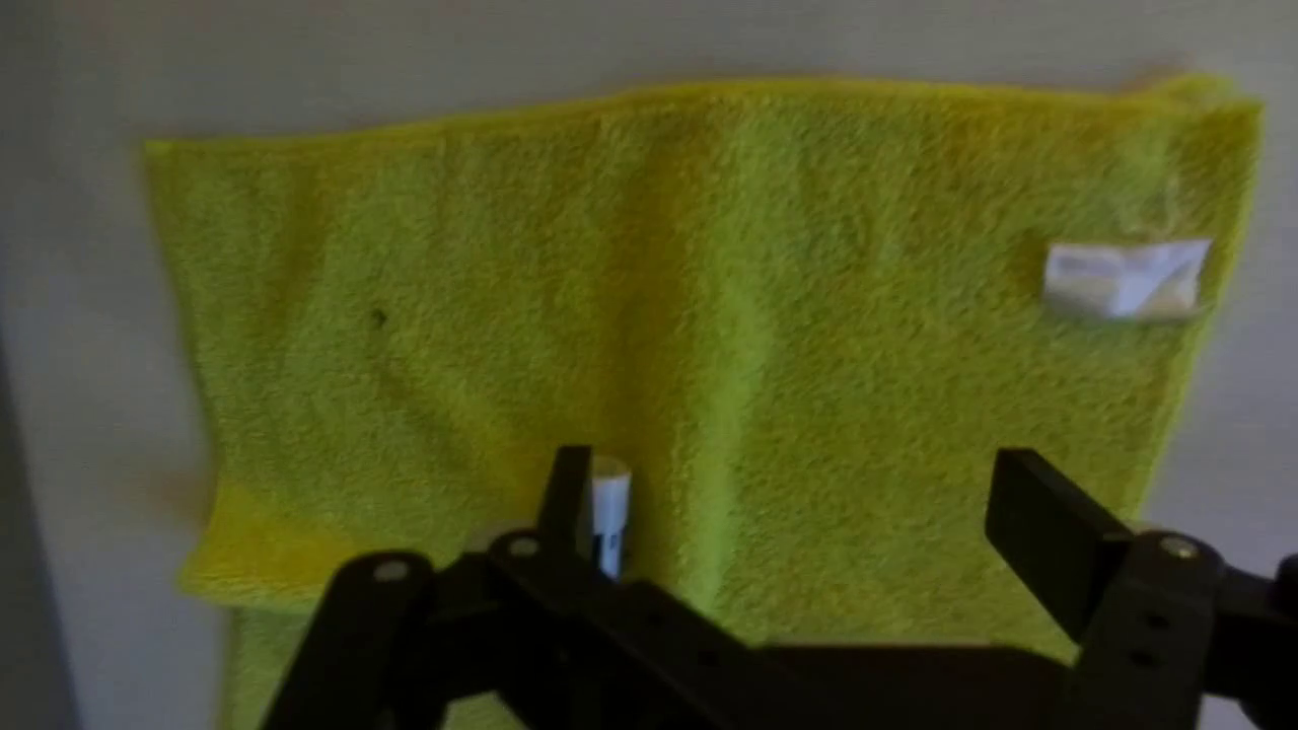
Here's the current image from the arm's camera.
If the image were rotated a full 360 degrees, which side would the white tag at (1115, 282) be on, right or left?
right

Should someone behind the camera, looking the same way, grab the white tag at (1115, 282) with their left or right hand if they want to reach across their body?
left

